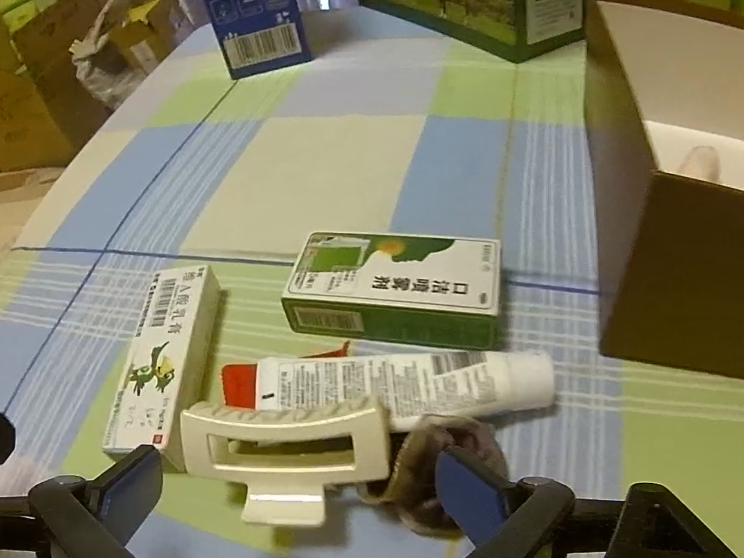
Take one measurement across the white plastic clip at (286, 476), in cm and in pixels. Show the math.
Actual size ≈ 4.7 cm
Endpoints: (284, 411), (288, 525)
Size in the image = √((288 − 284)² + (525 − 411)²) = 114 px
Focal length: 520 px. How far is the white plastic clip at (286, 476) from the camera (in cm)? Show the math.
Distance from the camera = focal length × actual size ÷ size in the image = 520 × 4.7 ÷ 114 = 21.4 cm
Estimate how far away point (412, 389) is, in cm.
22.8
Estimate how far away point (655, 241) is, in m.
0.167
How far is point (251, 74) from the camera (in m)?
0.498
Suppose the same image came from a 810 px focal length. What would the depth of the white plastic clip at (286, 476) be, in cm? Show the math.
Distance from the camera = focal length × actual size ÷ size in the image = 810 × 4.7 ÷ 114 = 33.4 cm
